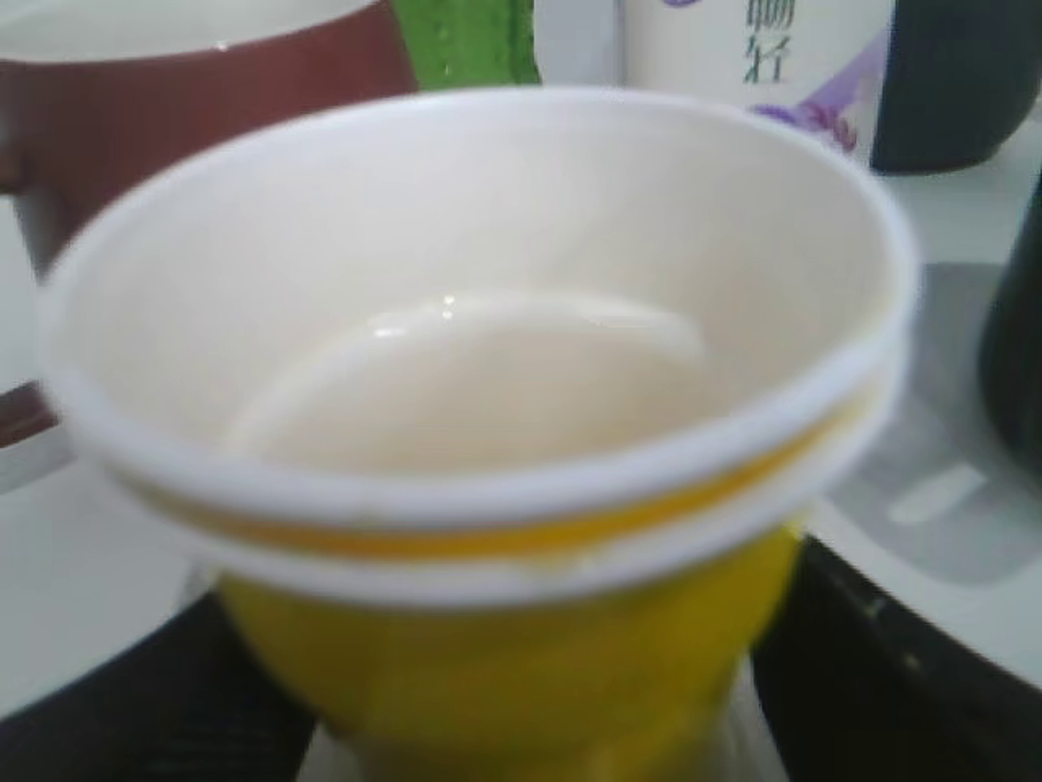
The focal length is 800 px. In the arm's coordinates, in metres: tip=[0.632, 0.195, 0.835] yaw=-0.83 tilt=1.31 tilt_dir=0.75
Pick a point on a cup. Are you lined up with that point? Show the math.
Cup: pixel (805, 64)
Going straight down, the gripper lands at: (541, 659)
Gap right in the picture ≈ 0.055 m
Gap up in the picture ≈ 0.089 m
Picture right, in the arm's axes = (cos(yaw), sin(yaw)) = (cos(-0.83), sin(-0.83)) = (0.675, -0.738)
Picture up, in the arm's axes = (-sin(yaw), cos(yaw)) = (0.738, 0.675)
Move = gap right × picture right + gap up × picture up = 0.055 × (0.675, -0.738) + 0.089 × (0.738, 0.675) = (0.103, 0.019) m
Goal = tip + move = (0.632, 0.195) + (0.103, 0.019) = (0.735, 0.214) m
Distance to move = √(0.103² + 0.019²) = 0.105 m
Lined up (within 0.02 m)? 0.105 ≥ 0.02, so no
